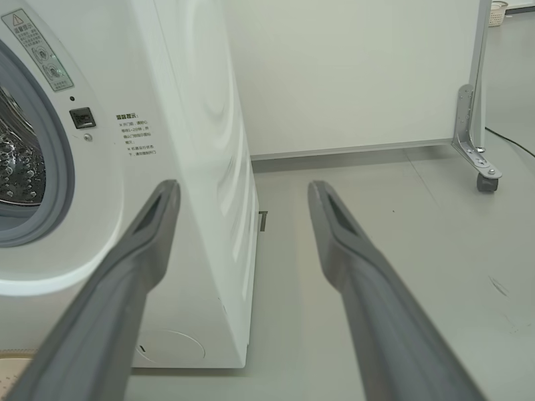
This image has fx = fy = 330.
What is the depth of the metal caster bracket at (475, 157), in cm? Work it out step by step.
Actual size ≈ 25.6 cm
Edge pixels: (457, 100), (487, 191)
Size in pixels = √((487 - 457)² + (191 - 100)²) = 96 px
Depth = focal length · actual size / size in pixels = 330 · 25.6 / 96 = 88.0 cm
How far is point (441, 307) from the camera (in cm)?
58.4
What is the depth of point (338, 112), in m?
0.927
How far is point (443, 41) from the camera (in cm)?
80.0
